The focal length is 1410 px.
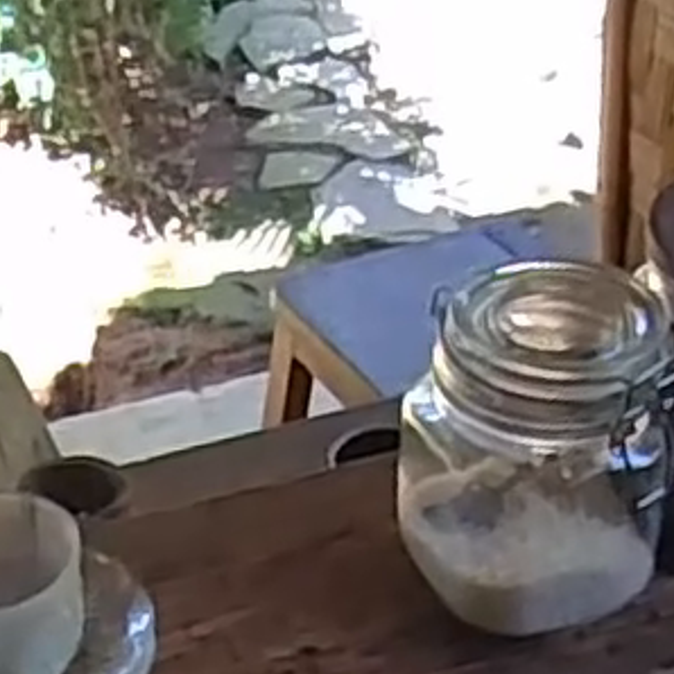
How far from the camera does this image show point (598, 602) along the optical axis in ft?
2.12

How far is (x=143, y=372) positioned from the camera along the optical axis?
2.89 metres

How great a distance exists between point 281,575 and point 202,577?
3.9 cm

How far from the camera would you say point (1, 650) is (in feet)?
1.96

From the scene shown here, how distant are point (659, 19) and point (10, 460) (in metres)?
0.79

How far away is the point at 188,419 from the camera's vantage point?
258.6cm

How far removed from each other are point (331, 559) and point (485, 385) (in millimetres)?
141

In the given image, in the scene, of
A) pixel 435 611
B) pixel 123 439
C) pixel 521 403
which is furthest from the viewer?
pixel 123 439

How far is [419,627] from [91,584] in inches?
6.14

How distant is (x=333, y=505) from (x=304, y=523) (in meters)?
0.02

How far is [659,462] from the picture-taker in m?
0.62

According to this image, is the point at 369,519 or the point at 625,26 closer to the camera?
the point at 369,519

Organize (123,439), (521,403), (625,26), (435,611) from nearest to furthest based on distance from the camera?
1. (521,403)
2. (435,611)
3. (625,26)
4. (123,439)

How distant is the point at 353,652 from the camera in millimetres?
650

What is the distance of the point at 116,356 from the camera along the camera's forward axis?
2.95 meters

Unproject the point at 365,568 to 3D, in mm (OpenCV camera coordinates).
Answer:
(14, 115, 693)

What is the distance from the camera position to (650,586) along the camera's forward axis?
68.7 centimetres

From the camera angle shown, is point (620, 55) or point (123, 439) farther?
point (123, 439)

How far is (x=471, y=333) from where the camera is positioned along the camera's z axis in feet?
2.02

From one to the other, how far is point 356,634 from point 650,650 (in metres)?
0.14

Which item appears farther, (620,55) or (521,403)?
(620,55)

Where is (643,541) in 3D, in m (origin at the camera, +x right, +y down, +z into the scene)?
(0.143, 0.096, 0.663)

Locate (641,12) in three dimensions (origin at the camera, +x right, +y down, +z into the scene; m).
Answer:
(0.314, -0.334, 1.504)
